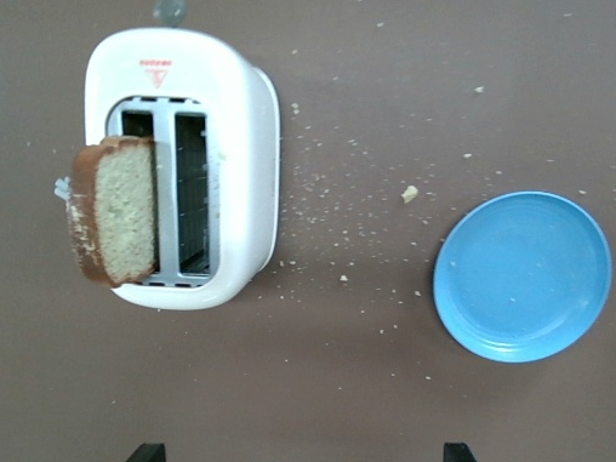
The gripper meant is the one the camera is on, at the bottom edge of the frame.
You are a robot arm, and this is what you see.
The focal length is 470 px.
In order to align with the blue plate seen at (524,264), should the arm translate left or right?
right
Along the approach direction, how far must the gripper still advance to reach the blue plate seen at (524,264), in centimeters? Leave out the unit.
37.6
